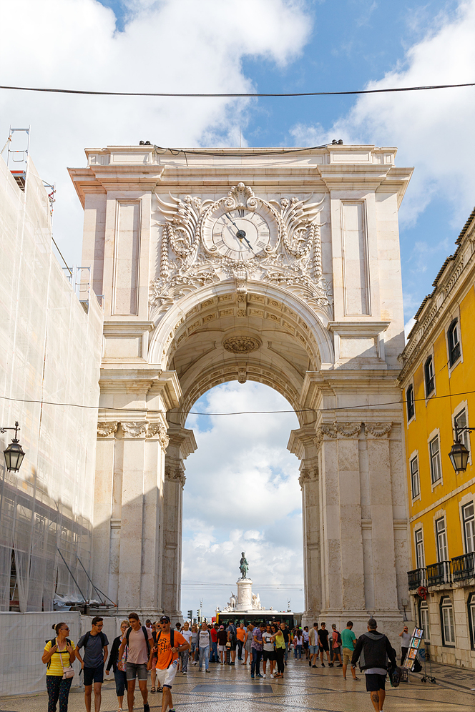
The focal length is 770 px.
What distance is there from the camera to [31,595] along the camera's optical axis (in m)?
20.5

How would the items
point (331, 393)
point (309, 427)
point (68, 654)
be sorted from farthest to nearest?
point (309, 427), point (331, 393), point (68, 654)

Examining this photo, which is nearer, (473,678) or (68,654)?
(68,654)

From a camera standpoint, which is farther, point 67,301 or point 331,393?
point 331,393

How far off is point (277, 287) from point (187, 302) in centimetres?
387

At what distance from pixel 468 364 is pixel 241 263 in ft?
44.6

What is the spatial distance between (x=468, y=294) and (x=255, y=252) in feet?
43.4

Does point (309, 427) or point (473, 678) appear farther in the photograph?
point (309, 427)

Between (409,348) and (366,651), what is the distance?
17.8 m

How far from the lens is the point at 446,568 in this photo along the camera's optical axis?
2347 centimetres

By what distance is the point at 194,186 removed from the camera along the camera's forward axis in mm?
34219

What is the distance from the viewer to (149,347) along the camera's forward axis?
1249 inches

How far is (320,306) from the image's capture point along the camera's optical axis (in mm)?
32406

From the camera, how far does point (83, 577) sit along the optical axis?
26.9 m

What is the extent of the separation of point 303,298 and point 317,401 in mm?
4392

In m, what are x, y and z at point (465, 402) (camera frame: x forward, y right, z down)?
(21.94, 6.49, 1.34)

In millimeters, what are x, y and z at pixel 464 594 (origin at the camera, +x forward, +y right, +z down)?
(21234, 6265, 6581)

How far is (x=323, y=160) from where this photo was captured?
34.3 meters

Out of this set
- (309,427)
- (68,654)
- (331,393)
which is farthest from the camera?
(309,427)

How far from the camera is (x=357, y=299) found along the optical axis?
3241cm

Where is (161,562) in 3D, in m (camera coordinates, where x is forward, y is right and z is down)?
(31.75, -3.14, 8.51)

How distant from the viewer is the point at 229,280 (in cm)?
3278

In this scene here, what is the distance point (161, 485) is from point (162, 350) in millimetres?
5538
